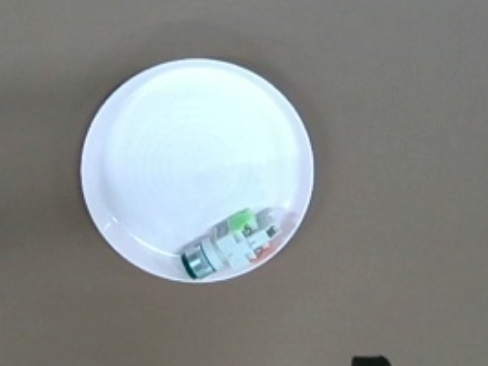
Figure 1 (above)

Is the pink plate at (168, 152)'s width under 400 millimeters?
yes
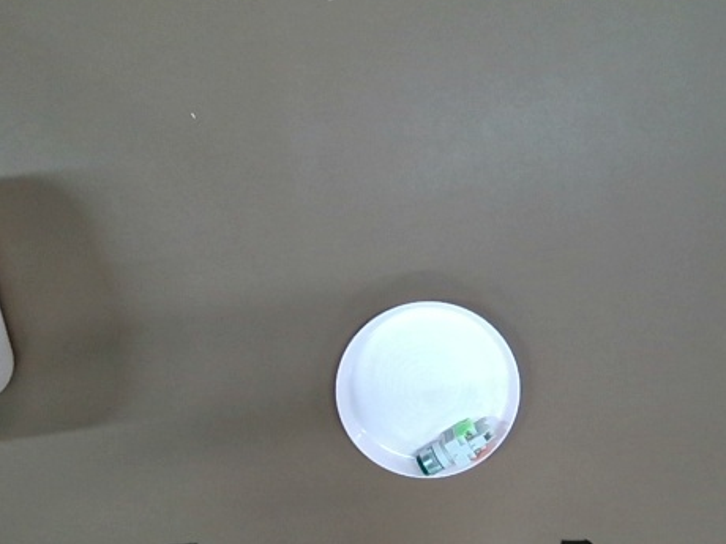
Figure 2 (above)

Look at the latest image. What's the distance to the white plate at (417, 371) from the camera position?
622 millimeters or so.
